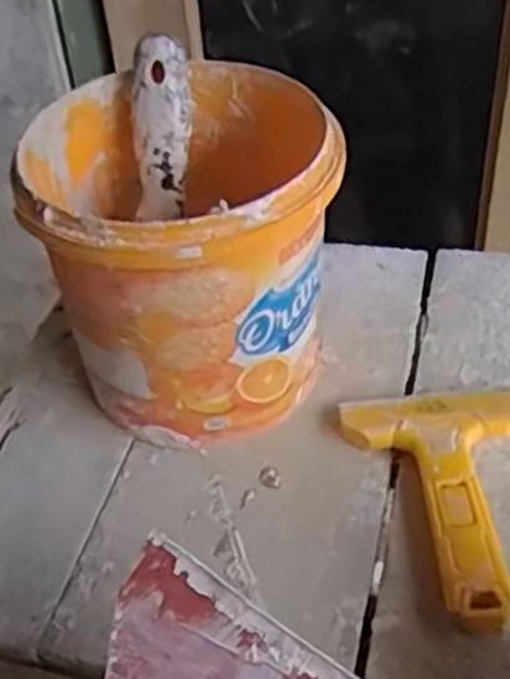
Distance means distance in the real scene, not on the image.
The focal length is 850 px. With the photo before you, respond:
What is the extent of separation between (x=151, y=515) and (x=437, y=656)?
6.45 inches

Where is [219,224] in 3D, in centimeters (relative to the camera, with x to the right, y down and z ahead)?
(-1.6, -5.1, 38.4)

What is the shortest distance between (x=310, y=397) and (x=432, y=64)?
0.35 m

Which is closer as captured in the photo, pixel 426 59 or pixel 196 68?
pixel 196 68

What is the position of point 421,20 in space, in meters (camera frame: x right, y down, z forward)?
(0.131, -0.252, 0.687)

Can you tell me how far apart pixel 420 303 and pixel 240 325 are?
184 millimetres

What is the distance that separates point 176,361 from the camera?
445 mm

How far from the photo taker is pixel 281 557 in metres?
0.44

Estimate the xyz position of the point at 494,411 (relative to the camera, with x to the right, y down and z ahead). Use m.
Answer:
(0.133, 0.040, 0.477)

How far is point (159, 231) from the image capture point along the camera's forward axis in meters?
0.38

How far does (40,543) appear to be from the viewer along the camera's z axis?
1.467ft

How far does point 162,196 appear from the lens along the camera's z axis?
49.7cm

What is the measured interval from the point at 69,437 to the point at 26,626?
12.4 centimetres

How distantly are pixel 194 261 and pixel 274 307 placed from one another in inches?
2.70

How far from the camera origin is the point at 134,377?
46.1 cm

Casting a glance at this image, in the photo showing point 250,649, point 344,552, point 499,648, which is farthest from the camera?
point 344,552

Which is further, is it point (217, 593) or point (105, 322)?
point (105, 322)

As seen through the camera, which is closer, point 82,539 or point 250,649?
point 250,649

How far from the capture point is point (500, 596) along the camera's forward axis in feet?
1.30

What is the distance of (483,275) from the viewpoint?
58.5cm

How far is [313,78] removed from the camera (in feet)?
2.39

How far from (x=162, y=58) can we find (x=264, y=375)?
18.2cm

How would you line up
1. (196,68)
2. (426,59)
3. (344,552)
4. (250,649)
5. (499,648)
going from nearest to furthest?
1. (250,649)
2. (499,648)
3. (344,552)
4. (196,68)
5. (426,59)
